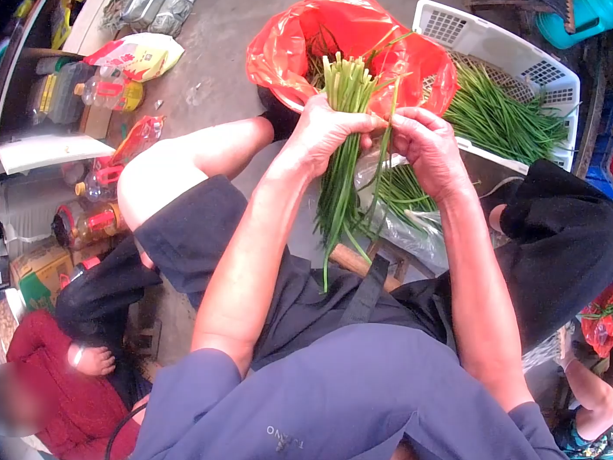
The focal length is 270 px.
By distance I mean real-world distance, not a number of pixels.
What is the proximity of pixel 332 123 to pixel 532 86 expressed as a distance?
71.5 cm

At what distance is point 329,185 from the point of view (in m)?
0.37

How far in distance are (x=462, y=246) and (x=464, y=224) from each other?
0.086 feet

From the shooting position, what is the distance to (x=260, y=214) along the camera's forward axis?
28.2cm

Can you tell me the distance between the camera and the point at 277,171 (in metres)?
0.28

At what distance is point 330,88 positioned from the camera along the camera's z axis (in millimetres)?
261

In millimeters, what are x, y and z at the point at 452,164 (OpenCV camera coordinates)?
(166, -79, 269)

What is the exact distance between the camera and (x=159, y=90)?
0.70 metres

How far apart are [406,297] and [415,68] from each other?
1.383 feet

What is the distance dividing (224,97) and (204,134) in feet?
1.17

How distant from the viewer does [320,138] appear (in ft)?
0.89

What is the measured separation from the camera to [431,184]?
30.1 cm

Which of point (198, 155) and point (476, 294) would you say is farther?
point (198, 155)

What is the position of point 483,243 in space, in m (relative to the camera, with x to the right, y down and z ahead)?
(0.205, 0.014, 0.263)

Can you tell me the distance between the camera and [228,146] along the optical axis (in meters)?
0.41

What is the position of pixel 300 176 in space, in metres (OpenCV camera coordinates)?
(-0.008, -0.058, 0.287)

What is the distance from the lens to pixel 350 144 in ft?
1.05

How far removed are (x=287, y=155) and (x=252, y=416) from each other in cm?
24.7

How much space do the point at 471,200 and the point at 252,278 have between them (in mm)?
269
